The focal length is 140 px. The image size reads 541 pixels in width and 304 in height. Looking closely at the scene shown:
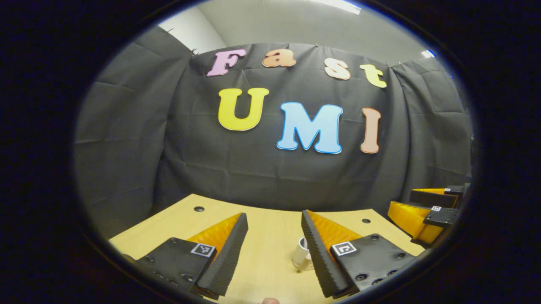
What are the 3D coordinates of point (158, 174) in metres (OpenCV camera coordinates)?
(-0.950, 0.189, 0.833)

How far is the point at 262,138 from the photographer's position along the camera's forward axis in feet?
2.55

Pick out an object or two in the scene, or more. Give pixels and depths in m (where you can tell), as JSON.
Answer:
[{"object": "wooden desktop", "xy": [270, 253], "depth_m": 0.365}, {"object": "white cup", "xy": [301, 252]}]

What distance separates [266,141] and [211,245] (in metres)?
0.72

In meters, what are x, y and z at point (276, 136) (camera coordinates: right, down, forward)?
(0.029, -0.120, 0.771)

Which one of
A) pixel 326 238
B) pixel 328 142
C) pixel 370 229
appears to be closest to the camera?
pixel 326 238

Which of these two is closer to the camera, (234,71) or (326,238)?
(326,238)

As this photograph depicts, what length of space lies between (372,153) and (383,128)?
22.3 centimetres

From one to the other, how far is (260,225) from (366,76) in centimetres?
133.5

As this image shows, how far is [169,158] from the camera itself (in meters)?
0.83

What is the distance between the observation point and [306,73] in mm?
725

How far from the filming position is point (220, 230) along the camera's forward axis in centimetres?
9.6

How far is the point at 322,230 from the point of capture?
9.3cm

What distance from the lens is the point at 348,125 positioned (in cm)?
71.7

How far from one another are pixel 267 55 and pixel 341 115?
28.44 inches

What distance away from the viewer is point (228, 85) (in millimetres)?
783

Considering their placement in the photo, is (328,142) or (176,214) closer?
(176,214)

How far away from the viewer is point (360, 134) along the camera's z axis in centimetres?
71.3
